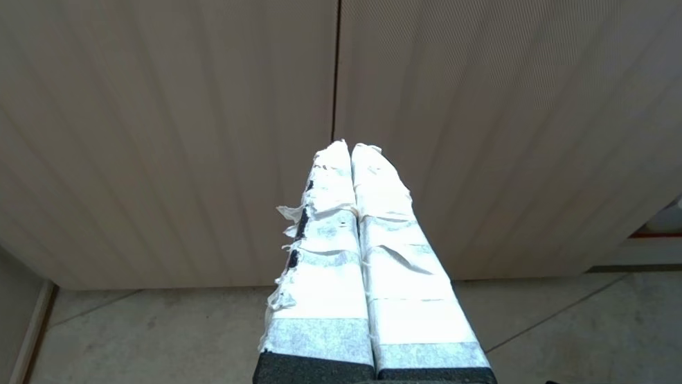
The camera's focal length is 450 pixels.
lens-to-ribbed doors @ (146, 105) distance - 36.5 cm
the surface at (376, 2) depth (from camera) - 30.2 cm
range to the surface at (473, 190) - 51.4 cm
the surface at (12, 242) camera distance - 55.5 cm
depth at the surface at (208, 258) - 61.5 cm
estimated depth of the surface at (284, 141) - 41.6 cm
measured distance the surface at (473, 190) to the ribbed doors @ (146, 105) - 35.1 cm
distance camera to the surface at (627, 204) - 56.6 cm
